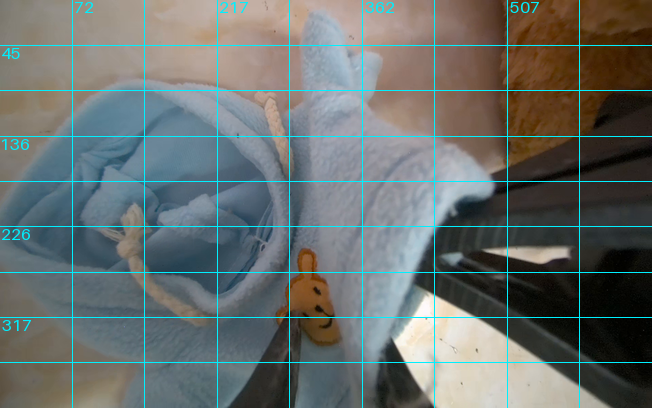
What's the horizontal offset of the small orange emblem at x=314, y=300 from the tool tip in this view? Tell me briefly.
Should be 0.5 centimeters left.
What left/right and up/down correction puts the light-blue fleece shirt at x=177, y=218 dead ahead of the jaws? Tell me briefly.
Adjust 6.4 centimeters left and 3.5 centimeters up.
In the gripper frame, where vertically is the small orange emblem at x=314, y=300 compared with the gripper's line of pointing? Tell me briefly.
Estimate: 1.1 centimeters up.
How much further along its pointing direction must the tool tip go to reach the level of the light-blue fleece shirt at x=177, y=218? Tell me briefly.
2.2 centimeters forward.
